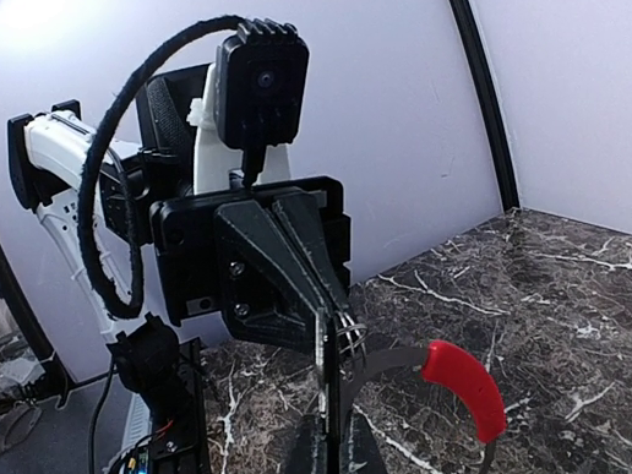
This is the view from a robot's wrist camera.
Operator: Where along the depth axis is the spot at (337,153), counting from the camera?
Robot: 75.4 cm
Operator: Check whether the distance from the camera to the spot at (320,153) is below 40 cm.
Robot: no
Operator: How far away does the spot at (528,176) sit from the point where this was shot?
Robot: 80.0 cm
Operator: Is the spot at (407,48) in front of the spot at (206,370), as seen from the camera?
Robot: no
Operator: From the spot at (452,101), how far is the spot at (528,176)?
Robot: 22.7 cm
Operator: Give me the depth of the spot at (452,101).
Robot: 80.2 cm
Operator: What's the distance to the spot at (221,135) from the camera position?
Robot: 17.4 cm
